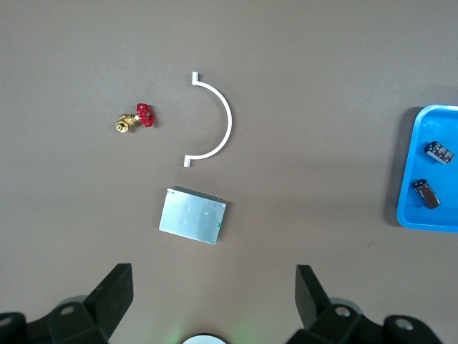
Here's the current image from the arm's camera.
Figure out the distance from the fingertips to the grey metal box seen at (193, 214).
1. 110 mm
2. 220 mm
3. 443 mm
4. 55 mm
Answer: 3
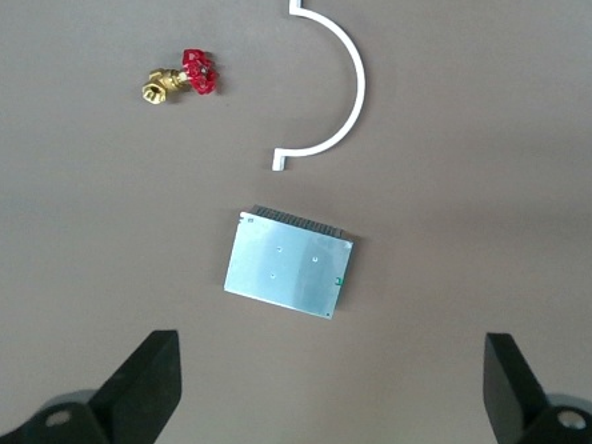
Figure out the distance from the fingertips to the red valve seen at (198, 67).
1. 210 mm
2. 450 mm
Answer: 2
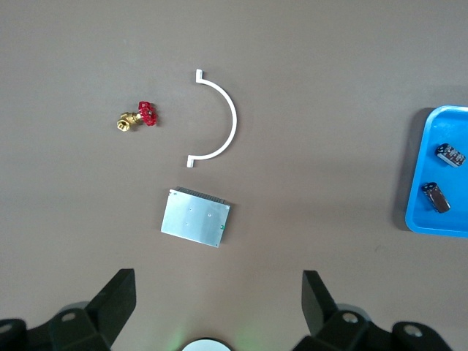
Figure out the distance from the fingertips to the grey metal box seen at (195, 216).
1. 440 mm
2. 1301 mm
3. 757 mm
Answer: 1
